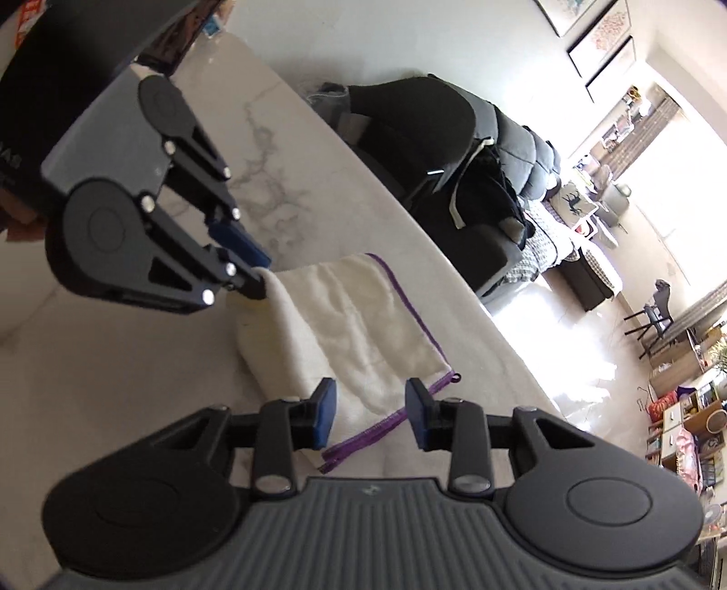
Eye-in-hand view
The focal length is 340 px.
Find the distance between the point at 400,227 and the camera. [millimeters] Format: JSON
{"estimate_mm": 419}
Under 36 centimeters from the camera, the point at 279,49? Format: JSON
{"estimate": false}
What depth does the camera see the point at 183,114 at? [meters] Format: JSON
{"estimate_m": 0.149}
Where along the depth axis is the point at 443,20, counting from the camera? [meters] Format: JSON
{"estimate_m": 0.948}
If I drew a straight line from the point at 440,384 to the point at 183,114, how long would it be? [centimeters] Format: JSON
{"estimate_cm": 26.9}
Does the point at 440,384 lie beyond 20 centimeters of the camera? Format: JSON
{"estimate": true}
